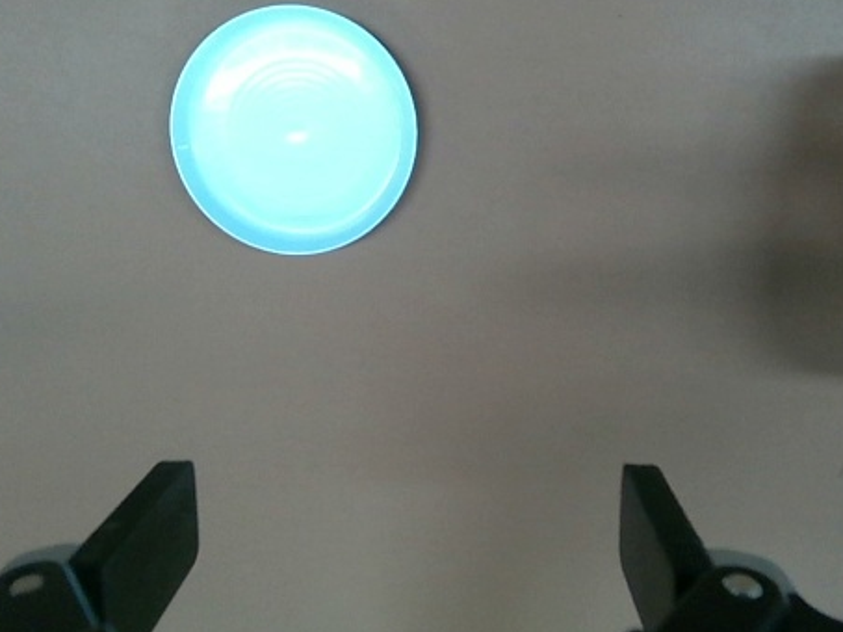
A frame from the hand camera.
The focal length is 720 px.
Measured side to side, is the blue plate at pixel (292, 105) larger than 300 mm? no
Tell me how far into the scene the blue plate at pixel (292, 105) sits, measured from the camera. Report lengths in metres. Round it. Looks like 0.55 m.
